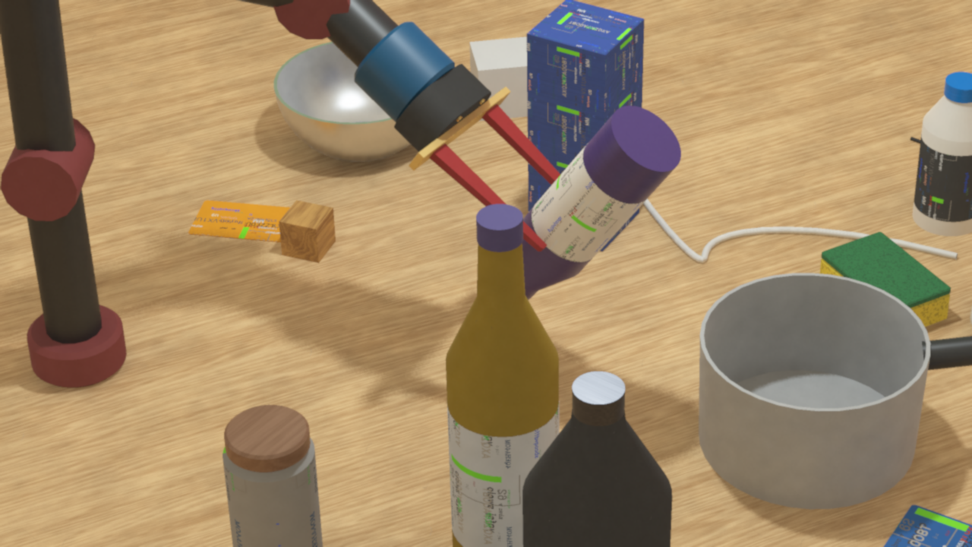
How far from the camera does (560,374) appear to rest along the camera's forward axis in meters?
1.754

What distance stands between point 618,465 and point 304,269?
2.244ft

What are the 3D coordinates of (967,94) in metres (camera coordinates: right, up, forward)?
(0.404, 0.150, 1.836)

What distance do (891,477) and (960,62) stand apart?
0.650 m

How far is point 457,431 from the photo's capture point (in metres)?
1.475

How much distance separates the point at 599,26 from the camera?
5.957ft

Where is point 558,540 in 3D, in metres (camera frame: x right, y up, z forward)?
(0.042, -0.153, 1.258)

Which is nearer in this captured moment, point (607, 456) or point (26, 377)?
point (607, 456)

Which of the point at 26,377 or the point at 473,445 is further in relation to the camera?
the point at 26,377

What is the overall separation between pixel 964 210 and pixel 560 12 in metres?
0.390

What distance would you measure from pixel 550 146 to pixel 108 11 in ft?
2.039

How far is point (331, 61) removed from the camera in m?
2.071

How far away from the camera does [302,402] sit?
5.682 ft

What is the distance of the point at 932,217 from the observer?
6.225 ft

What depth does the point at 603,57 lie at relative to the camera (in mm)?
1781

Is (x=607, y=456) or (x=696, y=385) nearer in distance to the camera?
(x=607, y=456)

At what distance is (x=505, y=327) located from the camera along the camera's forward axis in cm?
142.7

